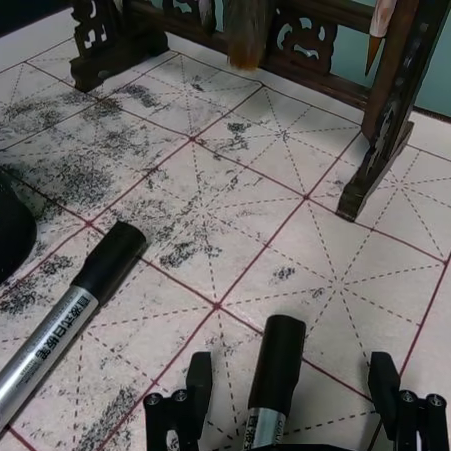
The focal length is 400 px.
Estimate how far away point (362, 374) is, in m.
0.196
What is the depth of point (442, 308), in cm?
22.1
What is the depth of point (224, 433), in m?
0.177
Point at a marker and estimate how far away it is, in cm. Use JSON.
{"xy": [116, 254], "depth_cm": 21.4}
